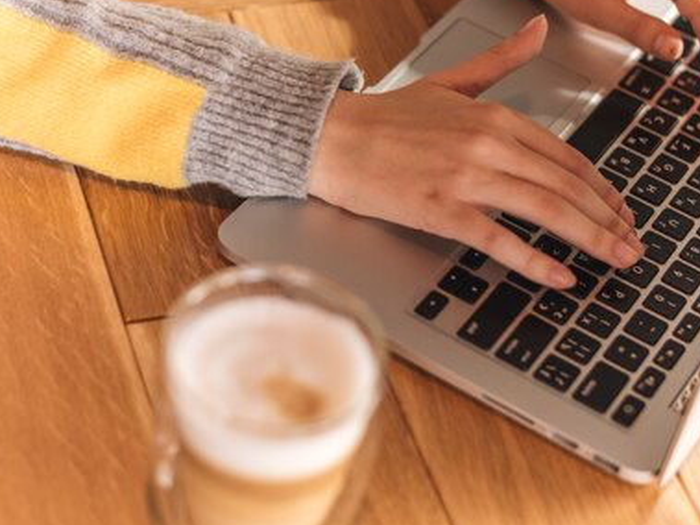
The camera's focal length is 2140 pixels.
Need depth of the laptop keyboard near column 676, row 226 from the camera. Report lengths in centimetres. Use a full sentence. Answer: In this image, the depth of the laptop keyboard near column 676, row 226 is roughly 119.1 centimetres.
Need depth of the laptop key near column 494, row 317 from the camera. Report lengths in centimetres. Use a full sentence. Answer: In this image, the depth of the laptop key near column 494, row 317 is roughly 111.2 centimetres.
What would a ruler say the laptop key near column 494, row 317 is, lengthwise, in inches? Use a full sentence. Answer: The estimated length of the laptop key near column 494, row 317 is 1.5 inches.
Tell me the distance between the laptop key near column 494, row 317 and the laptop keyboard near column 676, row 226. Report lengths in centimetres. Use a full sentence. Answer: The vector from the laptop key near column 494, row 317 to the laptop keyboard near column 676, row 226 has a length of 14.1 centimetres.
